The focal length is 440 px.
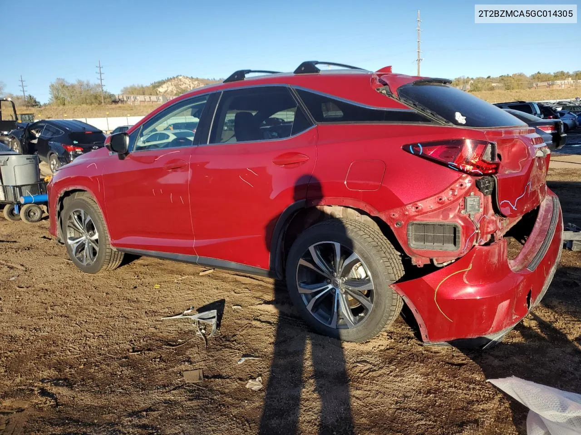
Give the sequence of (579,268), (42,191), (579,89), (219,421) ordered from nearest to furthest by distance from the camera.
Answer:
(219,421)
(579,268)
(42,191)
(579,89)

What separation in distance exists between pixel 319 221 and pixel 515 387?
1.60 m

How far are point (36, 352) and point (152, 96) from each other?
73951 mm

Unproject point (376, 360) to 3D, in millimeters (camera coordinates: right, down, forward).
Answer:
(572, 954, 2971)

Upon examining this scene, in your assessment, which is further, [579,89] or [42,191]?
[579,89]

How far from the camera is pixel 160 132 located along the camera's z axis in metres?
4.24

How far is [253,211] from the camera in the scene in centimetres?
340

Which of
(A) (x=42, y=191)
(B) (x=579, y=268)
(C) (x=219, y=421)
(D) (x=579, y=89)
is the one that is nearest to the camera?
(C) (x=219, y=421)

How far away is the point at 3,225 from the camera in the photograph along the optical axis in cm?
751

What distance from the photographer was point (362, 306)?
10.5 feet

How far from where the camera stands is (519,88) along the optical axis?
6775 cm

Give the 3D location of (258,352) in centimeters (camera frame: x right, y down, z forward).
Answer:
(-23, 95, 311)

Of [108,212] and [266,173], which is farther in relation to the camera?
[108,212]

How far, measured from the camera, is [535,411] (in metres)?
2.17

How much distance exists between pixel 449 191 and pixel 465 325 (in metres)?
0.81

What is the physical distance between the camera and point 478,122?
2838 mm

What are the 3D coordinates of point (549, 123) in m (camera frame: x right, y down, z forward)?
(6.07, -2.19, 10.41)

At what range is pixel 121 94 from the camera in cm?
7588

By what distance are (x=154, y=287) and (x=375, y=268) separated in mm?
2544

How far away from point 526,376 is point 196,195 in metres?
2.68

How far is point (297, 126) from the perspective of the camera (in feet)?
10.8

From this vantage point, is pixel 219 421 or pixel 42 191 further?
pixel 42 191

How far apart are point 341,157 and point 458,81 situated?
80.0 m
